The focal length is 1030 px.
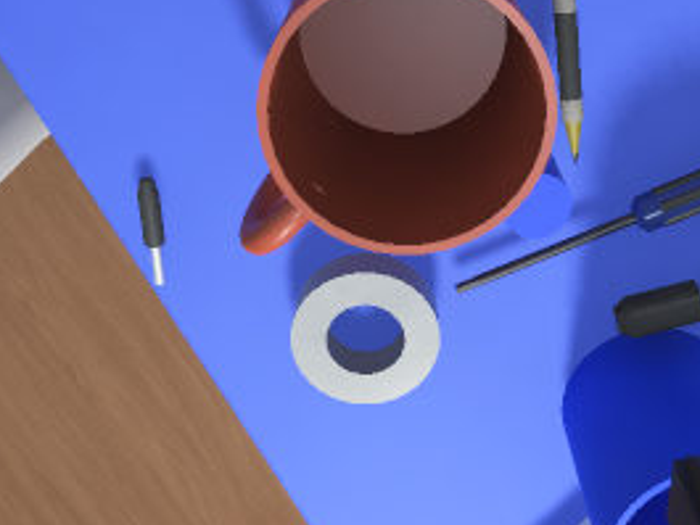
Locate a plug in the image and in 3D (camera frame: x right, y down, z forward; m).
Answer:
(151, 222), at (-0.077, -0.016, 0.412)

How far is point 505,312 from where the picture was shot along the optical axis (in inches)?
17.03

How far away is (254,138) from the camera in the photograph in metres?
0.405

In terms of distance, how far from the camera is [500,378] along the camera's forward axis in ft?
1.464

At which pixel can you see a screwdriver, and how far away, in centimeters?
[690, 193], 39.1 centimeters

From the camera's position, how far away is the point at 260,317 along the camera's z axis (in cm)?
43.8

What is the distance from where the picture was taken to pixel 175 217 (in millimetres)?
420

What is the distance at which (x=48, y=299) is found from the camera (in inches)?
45.90

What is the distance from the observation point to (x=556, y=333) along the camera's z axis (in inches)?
17.17

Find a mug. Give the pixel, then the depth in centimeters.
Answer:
(400, 98), 39.2 centimeters

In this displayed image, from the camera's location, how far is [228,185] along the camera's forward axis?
1.357ft

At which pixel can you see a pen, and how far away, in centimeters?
(566, 38), 37.5 centimeters
